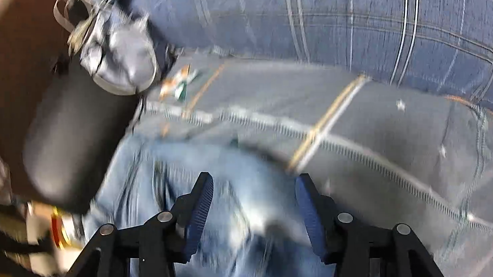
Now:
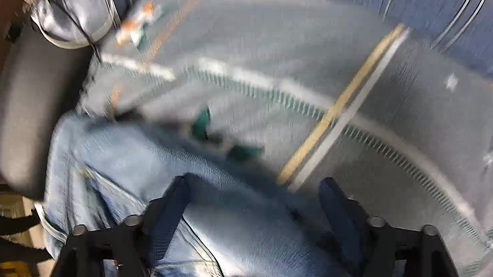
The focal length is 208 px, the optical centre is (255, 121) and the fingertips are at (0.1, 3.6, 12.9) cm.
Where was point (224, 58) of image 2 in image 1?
[245, 106]
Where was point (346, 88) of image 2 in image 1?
[322, 119]
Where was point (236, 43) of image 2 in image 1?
[253, 97]
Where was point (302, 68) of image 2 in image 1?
[294, 110]
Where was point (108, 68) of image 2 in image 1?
[152, 114]
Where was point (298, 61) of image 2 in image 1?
[292, 105]
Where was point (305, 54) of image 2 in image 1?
[296, 101]
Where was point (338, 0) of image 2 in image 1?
[318, 64]
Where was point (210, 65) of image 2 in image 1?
[237, 111]
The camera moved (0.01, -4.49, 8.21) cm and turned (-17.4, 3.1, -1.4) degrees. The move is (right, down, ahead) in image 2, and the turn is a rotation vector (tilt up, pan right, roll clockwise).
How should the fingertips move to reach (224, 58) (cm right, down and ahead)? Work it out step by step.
In image 1: (245, 106)
Lens distortion: too large to triangulate
Estimated depth ≈ 16.6 cm
Right of the camera ≈ -2.5 cm
Down from the camera ≈ -5.3 cm
Offset = (right, down, depth) − fingertips = (-2.5, -5.3, 16.6) − (0.1, 3.6, 12.9) = (-2.6, -8.9, 3.7) cm
Between the fingers? no
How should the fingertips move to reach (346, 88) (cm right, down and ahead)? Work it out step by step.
In image 1: (322, 119)
Lens distortion: too large to triangulate
Estimated depth ≈ 13.9 cm
Right of the camera ≈ 6.6 cm
Down from the camera ≈ -2.4 cm
Offset = (right, down, depth) − fingertips = (6.6, -2.4, 13.9) − (0.1, 3.6, 12.9) = (6.5, -6.0, 1.0) cm
Between the fingers? no
